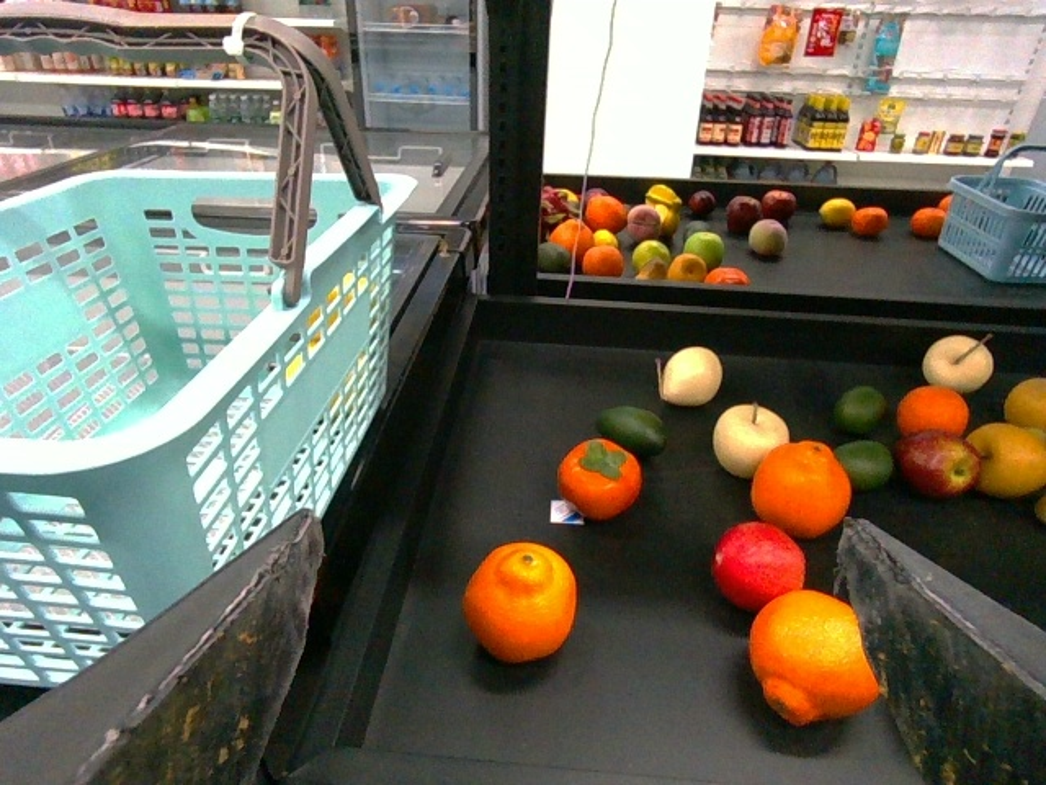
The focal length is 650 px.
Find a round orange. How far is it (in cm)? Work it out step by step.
Position in the image: (520, 592)
Opposite edges: (519, 542), (519, 661)
Size in pixels = 661 - 542 = 119 px
True size ≈ 9.2 cm
Distance = focal length * true size / size in pixels = 650 * 9.2 / 119 = 50.3 cm
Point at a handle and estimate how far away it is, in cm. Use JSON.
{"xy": [169, 28], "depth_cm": 29.9}
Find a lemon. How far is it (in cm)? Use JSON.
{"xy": [837, 211], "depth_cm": 160.3}
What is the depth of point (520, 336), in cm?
101.4
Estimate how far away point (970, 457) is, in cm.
70.7
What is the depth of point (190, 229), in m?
0.54
